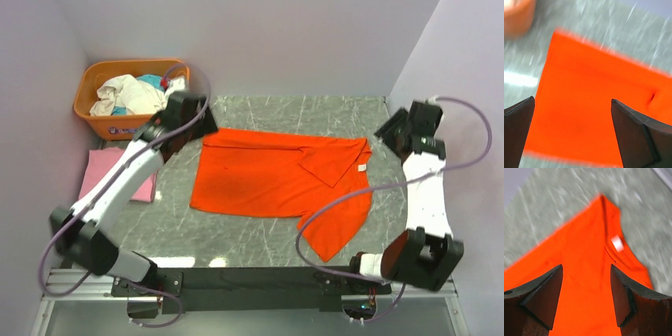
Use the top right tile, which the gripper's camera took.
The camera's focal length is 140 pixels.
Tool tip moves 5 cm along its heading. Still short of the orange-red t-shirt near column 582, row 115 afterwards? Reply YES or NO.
YES

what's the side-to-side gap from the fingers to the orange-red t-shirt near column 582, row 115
It comes to 0.7 in to the right.

